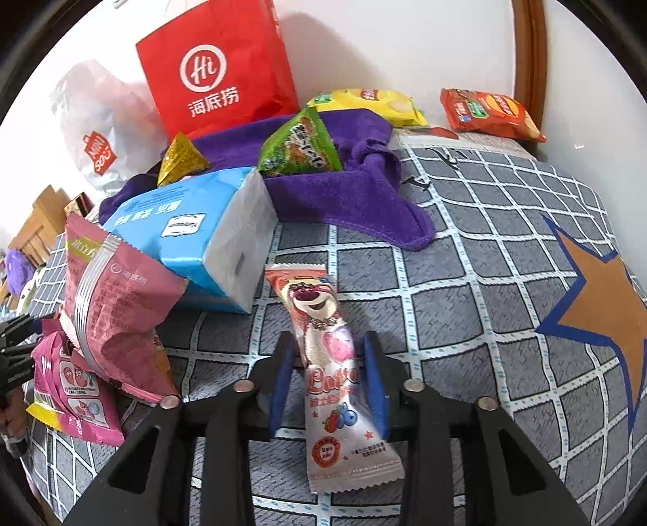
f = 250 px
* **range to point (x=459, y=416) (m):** 0.062
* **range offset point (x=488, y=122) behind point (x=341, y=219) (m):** 0.104
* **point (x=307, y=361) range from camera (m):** 0.106
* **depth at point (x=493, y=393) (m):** 0.089
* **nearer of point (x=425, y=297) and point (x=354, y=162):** point (x=425, y=297)
